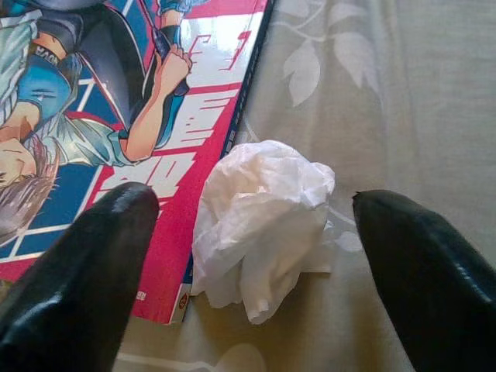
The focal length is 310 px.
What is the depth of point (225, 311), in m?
0.125
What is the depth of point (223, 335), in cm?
12.3
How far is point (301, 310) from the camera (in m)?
0.121
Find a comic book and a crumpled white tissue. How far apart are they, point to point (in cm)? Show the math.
Comic book: pixel (117, 147), depth ≈ 13.8 cm
Crumpled white tissue: pixel (263, 225), depth ≈ 9.0 cm
Difference in the image plane ≈ 6.9 cm
Depth difference = 13.8 - 9.0 = 4.8 cm
Total distance = √(difference in the image plane² + depth difference²) = √(6.9² + 4.8²) = 8.4 cm
